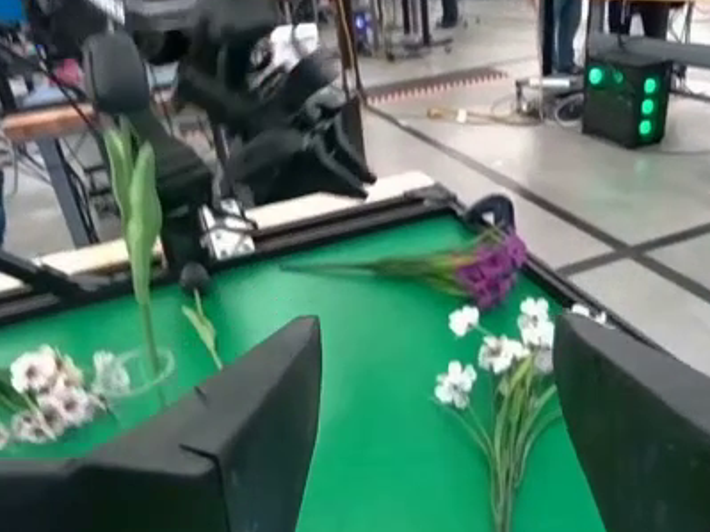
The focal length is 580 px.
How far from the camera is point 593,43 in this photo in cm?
358.0

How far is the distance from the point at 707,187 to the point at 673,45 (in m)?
1.005

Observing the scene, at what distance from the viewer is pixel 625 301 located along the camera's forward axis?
2013 mm

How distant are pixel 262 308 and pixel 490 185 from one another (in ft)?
8.580

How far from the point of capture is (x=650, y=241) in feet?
7.795

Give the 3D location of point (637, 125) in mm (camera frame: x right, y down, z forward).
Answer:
(1690, -838, 3334)

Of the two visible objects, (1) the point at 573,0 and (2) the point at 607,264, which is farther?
(1) the point at 573,0

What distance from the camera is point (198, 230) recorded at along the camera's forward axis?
75.6 cm

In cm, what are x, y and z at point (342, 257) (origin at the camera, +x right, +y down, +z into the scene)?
(-1.5, -1.2, 75.8)

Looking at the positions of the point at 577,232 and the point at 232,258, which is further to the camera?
the point at 577,232

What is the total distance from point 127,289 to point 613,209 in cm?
248.6

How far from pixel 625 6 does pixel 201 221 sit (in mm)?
3603

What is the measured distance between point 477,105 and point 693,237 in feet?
7.896

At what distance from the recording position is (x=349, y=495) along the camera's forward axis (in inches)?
16.94

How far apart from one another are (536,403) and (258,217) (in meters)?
0.547

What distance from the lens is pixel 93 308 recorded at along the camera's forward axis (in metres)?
0.730

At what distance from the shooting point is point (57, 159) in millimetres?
2037

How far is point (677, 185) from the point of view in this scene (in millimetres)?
2819

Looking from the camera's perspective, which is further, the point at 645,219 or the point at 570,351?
the point at 645,219

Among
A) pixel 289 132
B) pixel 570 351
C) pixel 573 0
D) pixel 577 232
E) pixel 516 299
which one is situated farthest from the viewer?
pixel 573 0

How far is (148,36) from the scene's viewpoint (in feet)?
1.770

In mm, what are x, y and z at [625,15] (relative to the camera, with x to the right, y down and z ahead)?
(1683, -1558, 3447)

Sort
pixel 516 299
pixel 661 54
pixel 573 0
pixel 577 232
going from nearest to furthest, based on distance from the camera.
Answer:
pixel 516 299 < pixel 577 232 < pixel 661 54 < pixel 573 0
